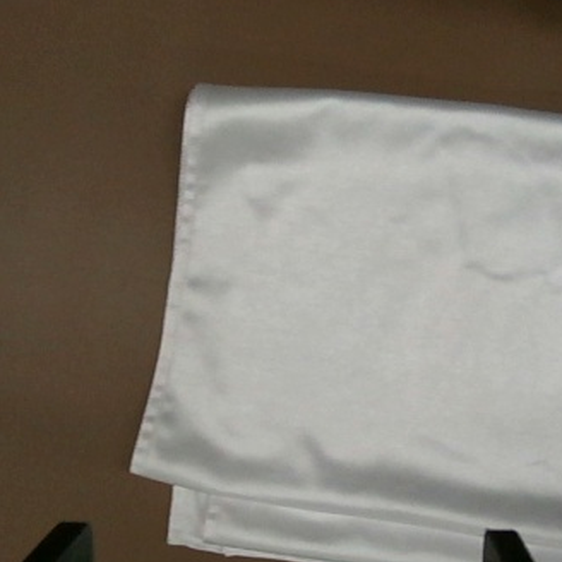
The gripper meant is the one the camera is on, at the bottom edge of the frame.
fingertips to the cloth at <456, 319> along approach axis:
348 mm
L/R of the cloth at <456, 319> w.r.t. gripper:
right
